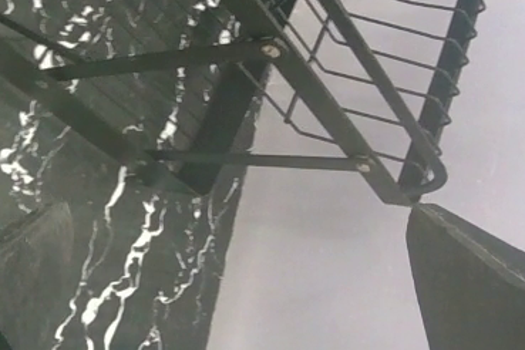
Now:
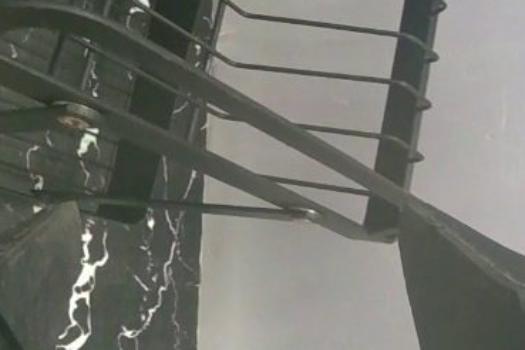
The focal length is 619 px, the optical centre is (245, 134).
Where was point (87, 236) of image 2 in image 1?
[151, 209]
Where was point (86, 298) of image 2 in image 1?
[139, 258]
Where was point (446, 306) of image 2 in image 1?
on the gripper
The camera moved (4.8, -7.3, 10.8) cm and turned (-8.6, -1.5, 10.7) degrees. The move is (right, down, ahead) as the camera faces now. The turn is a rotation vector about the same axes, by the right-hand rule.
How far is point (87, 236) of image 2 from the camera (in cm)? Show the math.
Same point in image 1: (151, 209)
Lens distortion: small
Without the rotation = (151, 209) rotated by (8.6, 1.5, -10.7) degrees = (175, 131)
Disparity in y = 131 - 236 = -105 px
Pixels from centre = 131 - 134 = -3 px
Depth = (focal length * move down - pixels from centre * move ahead) / disparity = (619 * (-7.3) - (-3) * 10.8) / (-105) = (-4518.7 - (-32.4)) / (-105) = -4486.3 / (-105) = 42.7 cm
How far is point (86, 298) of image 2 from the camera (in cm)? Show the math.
Same point in image 1: (139, 258)
Lens distortion: small
Without the rotation = (139, 258) rotated by (8.6, 1.5, -10.7) degrees = (173, 179)
Disparity in y = 179 - 298 = -119 px
Pixels from centre = 179 - 134 = 45 px
Depth = (focal length * move down - pixels from centre * move ahead) / disparity = (619 * (-7.3) - 45 * 10.8) / (-119) = (-4518.7 - 486) / (-119) = -5004.7 / (-119) = 42.1 cm
